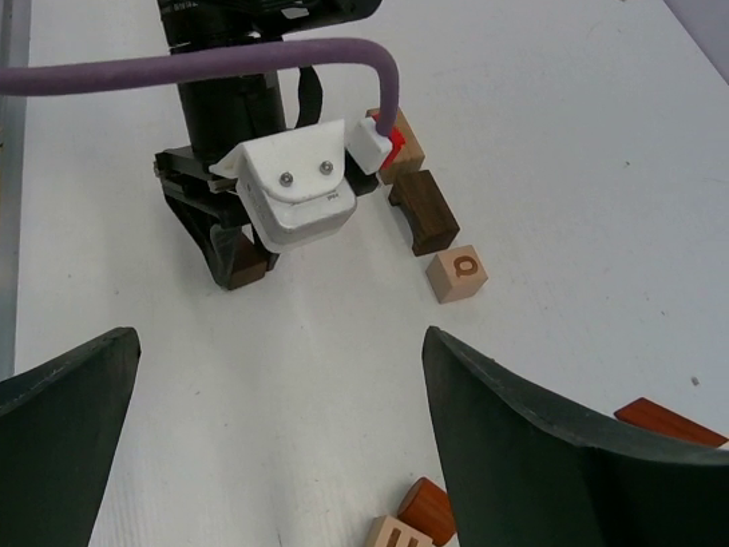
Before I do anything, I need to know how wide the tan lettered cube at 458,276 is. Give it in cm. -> approx. 4.0 centimetres
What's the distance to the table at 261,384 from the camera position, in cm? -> approx. 35.8 centimetres
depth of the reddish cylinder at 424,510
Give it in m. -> approx. 0.304 metres
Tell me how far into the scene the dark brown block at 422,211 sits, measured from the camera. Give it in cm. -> approx. 40.1 centimetres
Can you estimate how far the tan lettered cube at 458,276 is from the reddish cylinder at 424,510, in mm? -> approx. 161 millimetres
